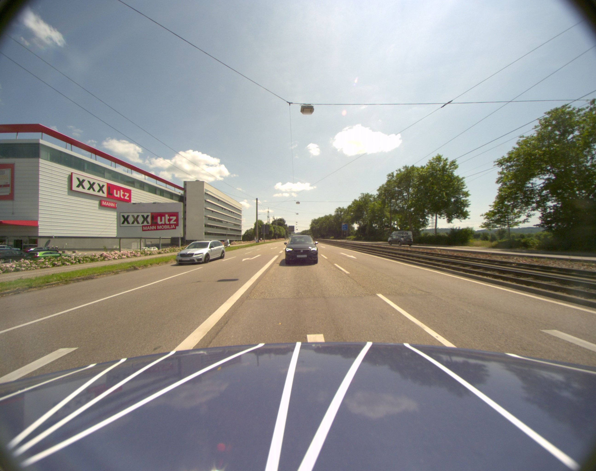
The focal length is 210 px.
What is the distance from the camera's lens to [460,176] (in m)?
36.7

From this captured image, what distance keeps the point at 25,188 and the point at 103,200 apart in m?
14.6

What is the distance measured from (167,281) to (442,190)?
4242 cm

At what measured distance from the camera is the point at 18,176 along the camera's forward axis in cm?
4620

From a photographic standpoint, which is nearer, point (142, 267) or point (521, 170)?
point (142, 267)

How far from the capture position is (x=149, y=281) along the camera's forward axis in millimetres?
8496

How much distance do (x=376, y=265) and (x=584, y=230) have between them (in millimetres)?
23752

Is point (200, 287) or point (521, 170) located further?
point (521, 170)

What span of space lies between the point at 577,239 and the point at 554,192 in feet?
16.4

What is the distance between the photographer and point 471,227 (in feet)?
107

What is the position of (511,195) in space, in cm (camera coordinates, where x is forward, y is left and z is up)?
(2337, -2366, 469)

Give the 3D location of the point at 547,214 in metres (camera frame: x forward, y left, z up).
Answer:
(21.70, -25.78, 2.37)

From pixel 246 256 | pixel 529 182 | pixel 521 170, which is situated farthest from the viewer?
pixel 529 182

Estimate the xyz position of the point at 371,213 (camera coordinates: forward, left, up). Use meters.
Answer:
(63.71, -22.16, 7.24)

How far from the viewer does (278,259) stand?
599 inches

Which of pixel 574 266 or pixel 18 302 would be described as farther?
pixel 574 266

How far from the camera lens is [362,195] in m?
73.7

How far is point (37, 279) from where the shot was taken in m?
8.67

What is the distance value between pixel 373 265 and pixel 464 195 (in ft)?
125

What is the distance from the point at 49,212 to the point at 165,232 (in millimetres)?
46479

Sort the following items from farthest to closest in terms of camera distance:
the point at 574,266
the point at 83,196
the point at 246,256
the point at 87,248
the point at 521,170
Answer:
1. the point at 83,196
2. the point at 87,248
3. the point at 521,170
4. the point at 246,256
5. the point at 574,266

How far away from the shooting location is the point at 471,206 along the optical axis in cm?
3578

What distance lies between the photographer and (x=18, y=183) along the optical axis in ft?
151
